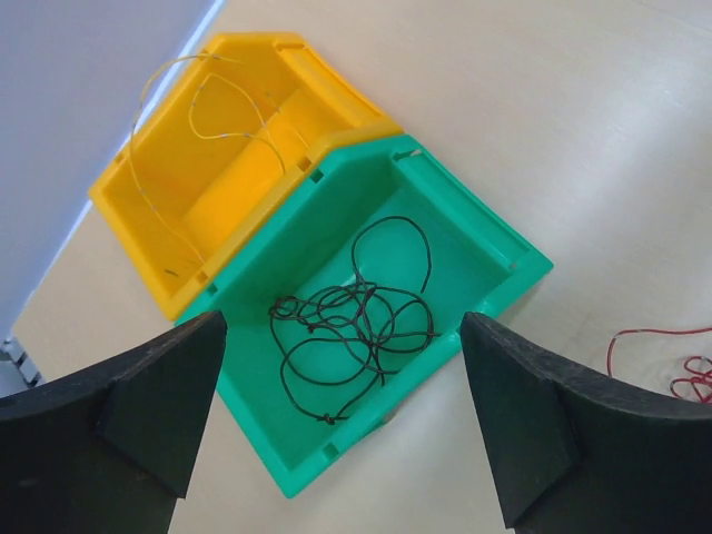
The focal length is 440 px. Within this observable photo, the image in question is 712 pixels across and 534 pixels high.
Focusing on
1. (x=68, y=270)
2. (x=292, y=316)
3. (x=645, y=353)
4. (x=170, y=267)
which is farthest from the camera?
(x=68, y=270)

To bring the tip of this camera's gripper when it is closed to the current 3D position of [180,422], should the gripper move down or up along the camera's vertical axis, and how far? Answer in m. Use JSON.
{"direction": "down", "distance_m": 0.023}

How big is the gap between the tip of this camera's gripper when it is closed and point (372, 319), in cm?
14.3

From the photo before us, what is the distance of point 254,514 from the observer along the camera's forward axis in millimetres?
308

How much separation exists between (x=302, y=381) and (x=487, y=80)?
23.6 centimetres

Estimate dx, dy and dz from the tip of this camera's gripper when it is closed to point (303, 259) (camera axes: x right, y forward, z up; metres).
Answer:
(-0.030, 0.132, 0.025)

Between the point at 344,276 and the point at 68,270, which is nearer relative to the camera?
the point at 344,276

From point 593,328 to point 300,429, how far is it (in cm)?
17.8

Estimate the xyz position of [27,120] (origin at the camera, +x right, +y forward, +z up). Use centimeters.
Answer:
(-25.6, 33.2, 11.7)

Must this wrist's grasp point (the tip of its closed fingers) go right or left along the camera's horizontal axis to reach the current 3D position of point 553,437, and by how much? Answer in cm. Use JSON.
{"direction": "right", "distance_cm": 4.3}

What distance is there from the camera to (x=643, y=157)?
253 mm

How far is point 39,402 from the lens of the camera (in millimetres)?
75

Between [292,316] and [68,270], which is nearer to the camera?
[292,316]

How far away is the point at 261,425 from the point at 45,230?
31.5 centimetres

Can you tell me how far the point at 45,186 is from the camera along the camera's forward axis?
1.222 ft

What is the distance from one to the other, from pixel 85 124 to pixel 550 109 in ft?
1.199

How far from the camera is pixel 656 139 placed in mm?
252

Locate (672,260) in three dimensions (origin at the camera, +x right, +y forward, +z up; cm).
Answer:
(17.6, 24.2, 0.7)

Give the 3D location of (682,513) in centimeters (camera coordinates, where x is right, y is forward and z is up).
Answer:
(4.1, 5.5, -3.0)

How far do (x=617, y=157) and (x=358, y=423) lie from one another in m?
0.215

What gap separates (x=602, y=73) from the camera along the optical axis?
26.6 centimetres

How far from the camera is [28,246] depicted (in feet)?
1.295

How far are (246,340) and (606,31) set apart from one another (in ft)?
0.975

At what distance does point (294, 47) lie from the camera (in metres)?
0.298

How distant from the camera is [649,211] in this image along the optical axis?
9.78 inches

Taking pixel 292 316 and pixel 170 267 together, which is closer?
pixel 170 267

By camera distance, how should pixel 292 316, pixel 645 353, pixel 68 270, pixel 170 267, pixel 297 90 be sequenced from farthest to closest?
1. pixel 68 270
2. pixel 297 90
3. pixel 292 316
4. pixel 170 267
5. pixel 645 353
